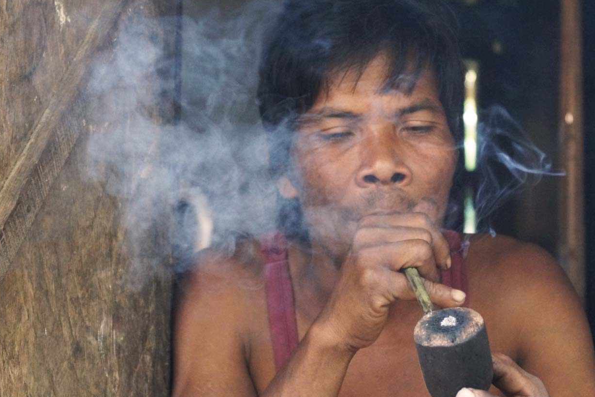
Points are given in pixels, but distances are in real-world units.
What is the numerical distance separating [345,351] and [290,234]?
86 centimetres

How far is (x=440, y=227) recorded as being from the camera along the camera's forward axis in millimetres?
2503

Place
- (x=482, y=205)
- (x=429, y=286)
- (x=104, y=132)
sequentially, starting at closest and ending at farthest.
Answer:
(x=429, y=286)
(x=104, y=132)
(x=482, y=205)

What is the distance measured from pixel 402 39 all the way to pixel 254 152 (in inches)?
45.2

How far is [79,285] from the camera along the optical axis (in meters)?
2.11

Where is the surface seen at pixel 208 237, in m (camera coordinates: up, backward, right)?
(-0.25, -4.95, -0.58)

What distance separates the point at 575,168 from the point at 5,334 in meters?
3.52

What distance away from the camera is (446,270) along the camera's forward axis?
257 centimetres

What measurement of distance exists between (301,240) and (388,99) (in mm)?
642

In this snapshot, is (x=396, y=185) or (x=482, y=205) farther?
(x=482, y=205)

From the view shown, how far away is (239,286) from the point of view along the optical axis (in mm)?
2593

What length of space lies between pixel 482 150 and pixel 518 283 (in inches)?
128

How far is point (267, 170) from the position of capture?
2.98 meters

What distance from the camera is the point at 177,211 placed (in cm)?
258

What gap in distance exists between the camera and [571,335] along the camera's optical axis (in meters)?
2.45

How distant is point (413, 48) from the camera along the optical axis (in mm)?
2490

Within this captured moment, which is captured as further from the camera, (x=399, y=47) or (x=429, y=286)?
(x=399, y=47)

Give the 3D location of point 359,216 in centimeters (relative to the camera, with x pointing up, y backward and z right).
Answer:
(-5, -236, 19)

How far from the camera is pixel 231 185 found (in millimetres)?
3598

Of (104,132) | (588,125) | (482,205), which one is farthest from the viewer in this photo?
(482,205)

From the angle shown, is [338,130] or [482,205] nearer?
[338,130]

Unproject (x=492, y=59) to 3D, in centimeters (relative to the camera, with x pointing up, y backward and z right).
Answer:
(116, -638, 163)

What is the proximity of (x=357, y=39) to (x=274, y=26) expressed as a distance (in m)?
0.48
